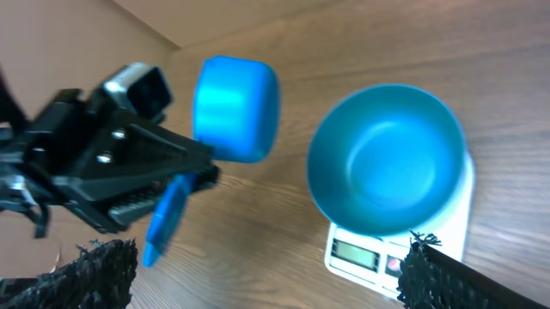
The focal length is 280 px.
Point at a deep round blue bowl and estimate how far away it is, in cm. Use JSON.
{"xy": [387, 154], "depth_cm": 35.0}
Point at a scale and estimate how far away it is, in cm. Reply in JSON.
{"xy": [363, 257], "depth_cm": 35.2}
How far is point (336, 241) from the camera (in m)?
0.380
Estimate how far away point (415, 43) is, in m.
0.411
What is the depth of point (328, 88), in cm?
48.6
